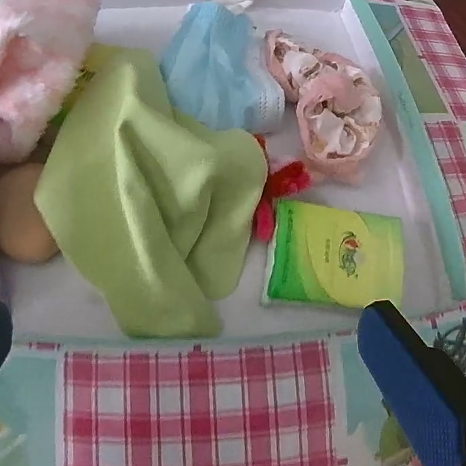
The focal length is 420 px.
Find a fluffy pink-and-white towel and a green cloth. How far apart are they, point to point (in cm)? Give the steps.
Fluffy pink-and-white towel: at (9, 60), depth ≈ 17.0 cm
Green cloth: at (145, 198), depth ≈ 16.8 cm
Offset across the image ≈ 8.7 cm
Depth offset = 17.0 - 16.8 = 0.2 cm
Distance = √(offset across the image² + depth offset²) = √(8.7² + 0.2²) = 8.7 cm
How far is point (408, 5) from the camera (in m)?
0.300
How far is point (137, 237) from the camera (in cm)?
16.7
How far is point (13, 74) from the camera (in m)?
0.177
